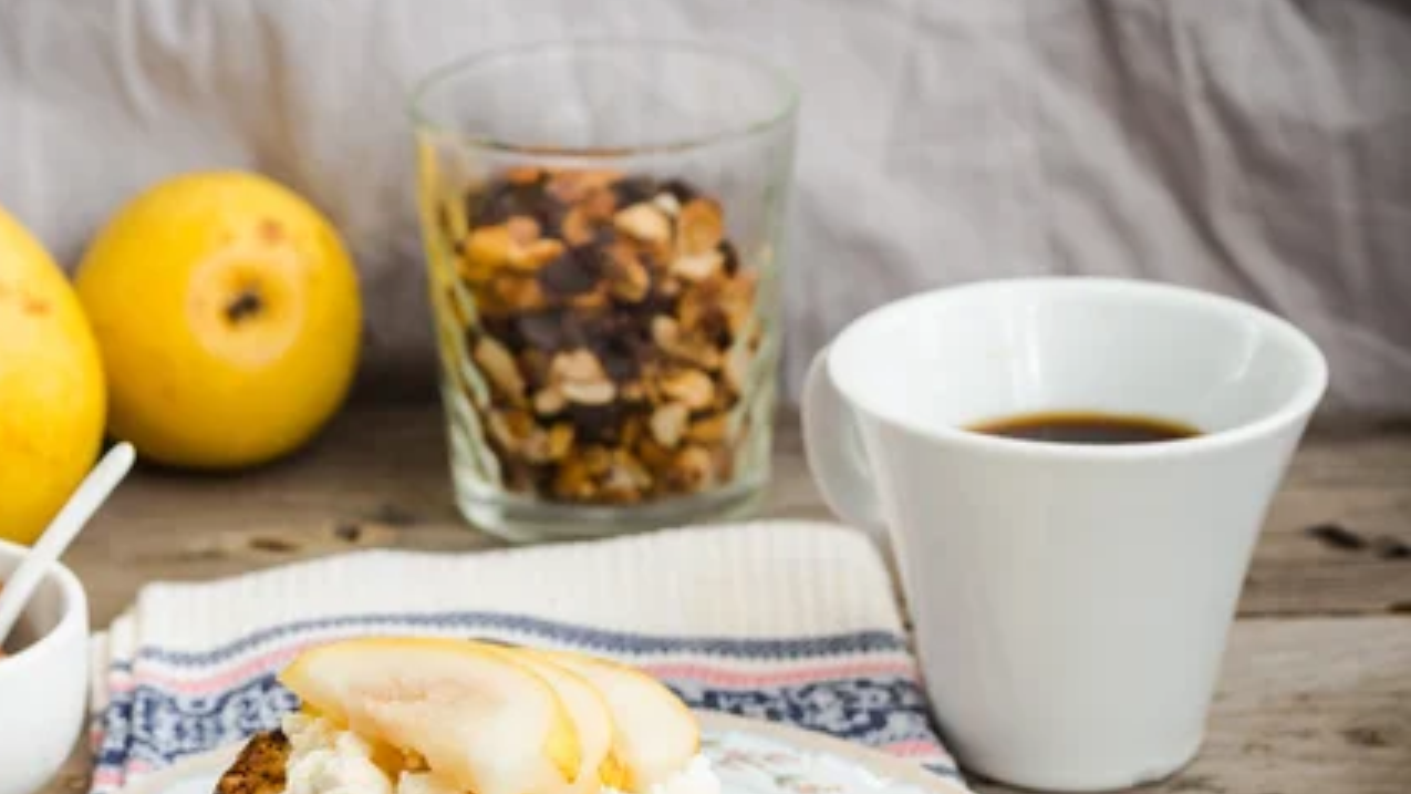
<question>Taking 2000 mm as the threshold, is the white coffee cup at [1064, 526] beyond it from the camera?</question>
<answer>no</answer>
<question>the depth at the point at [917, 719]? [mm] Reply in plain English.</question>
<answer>Around 796 mm.</answer>
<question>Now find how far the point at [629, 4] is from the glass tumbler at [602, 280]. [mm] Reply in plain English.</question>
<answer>My estimate is 127 mm.</answer>
